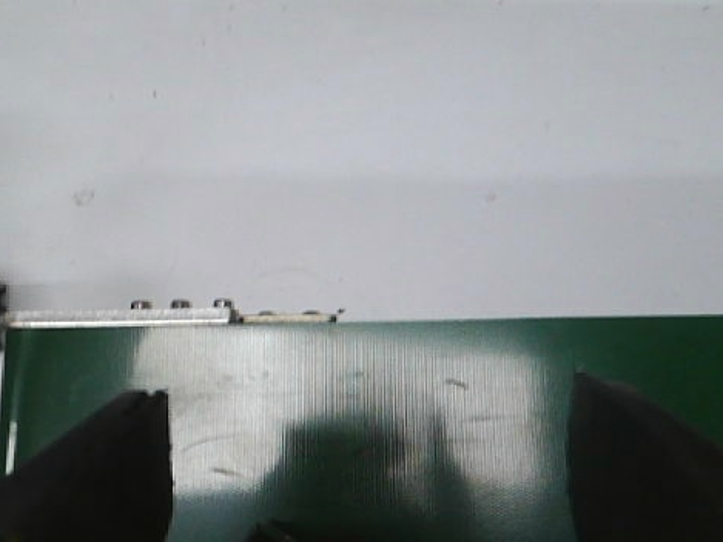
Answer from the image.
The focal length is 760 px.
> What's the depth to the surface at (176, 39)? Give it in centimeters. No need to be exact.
About 35 cm.
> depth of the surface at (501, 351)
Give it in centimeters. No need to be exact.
About 25 cm.
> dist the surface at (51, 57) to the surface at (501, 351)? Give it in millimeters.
About 248 mm.
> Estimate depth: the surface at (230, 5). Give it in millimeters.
About 359 mm.
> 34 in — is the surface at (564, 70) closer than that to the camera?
Yes.
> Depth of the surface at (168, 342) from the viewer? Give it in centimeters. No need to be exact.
About 25 cm.
